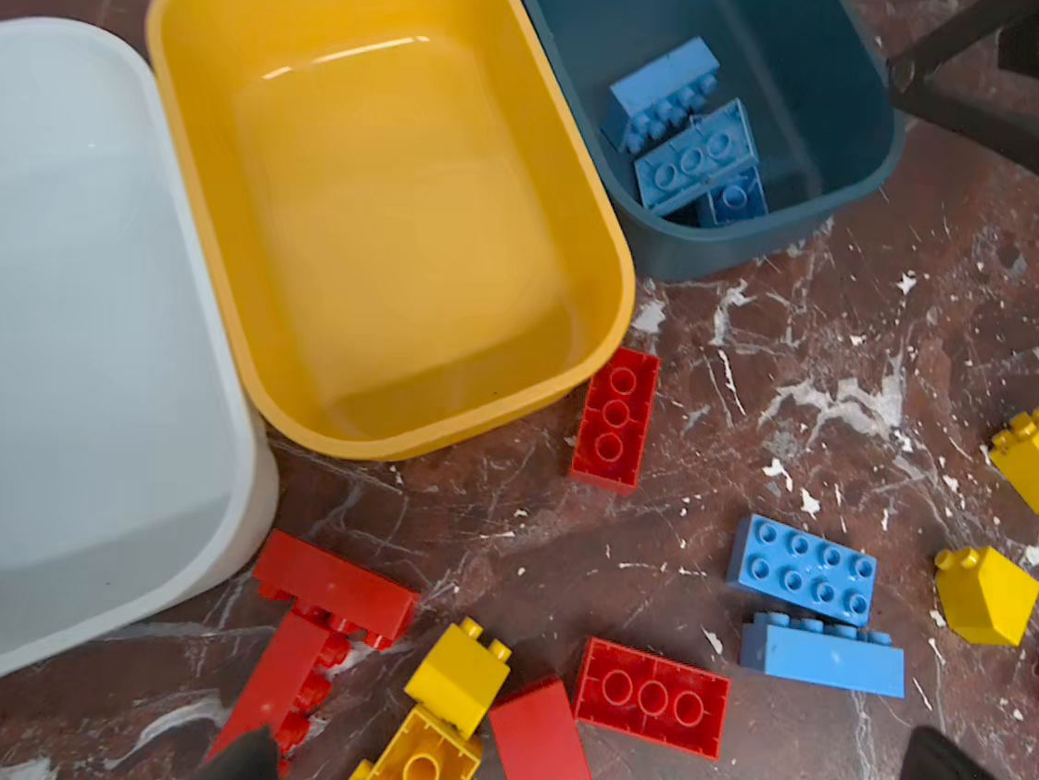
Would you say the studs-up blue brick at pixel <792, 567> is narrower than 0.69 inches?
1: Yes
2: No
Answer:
2
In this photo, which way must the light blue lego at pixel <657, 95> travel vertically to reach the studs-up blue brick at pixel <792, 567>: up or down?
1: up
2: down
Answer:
2
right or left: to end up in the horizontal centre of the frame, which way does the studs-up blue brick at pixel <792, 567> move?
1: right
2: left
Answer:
2
